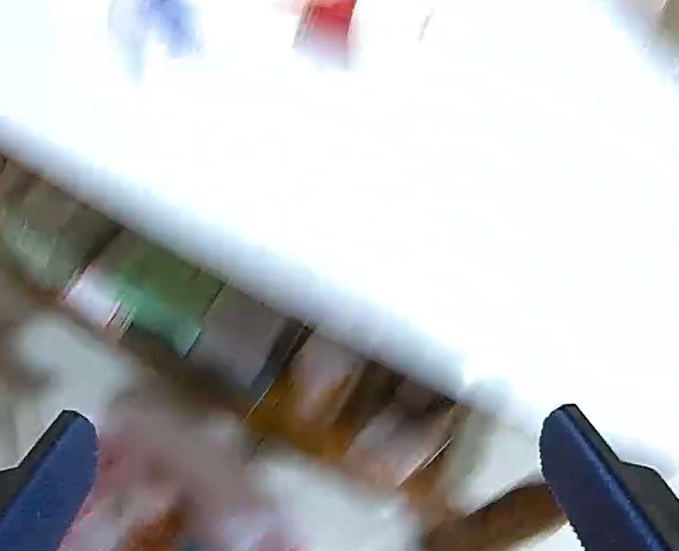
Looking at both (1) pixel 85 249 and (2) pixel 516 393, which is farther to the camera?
(1) pixel 85 249

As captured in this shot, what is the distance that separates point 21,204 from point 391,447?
0.446 metres

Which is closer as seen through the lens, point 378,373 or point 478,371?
point 478,371

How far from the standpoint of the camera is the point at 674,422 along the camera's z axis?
0.186 meters

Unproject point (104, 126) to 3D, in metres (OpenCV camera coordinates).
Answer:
(-0.103, -0.066, 0.222)

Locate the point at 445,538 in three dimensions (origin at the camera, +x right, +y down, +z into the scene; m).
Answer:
(0.113, 0.278, 0.529)

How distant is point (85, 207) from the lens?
20.65 inches

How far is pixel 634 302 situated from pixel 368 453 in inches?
13.51

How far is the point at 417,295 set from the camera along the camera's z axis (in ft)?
0.655

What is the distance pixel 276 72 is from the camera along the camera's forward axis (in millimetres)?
261

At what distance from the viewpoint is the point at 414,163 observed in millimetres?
239

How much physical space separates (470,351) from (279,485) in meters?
0.522

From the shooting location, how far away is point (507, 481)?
27.00 inches

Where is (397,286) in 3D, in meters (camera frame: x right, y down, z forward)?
(0.021, 0.004, 0.201)

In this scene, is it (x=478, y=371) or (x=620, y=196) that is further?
(x=620, y=196)

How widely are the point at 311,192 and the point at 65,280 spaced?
0.408 meters

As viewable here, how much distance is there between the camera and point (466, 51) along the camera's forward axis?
310 millimetres

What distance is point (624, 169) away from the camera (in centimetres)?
27.2

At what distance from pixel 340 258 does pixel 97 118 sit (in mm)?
128

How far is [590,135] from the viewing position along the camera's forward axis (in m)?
0.283

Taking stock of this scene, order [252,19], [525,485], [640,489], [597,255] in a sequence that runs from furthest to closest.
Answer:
[525,485]
[252,19]
[597,255]
[640,489]

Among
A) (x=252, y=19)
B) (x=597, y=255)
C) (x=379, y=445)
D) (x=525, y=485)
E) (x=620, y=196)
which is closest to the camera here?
(x=597, y=255)

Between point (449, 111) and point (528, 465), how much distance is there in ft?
1.951
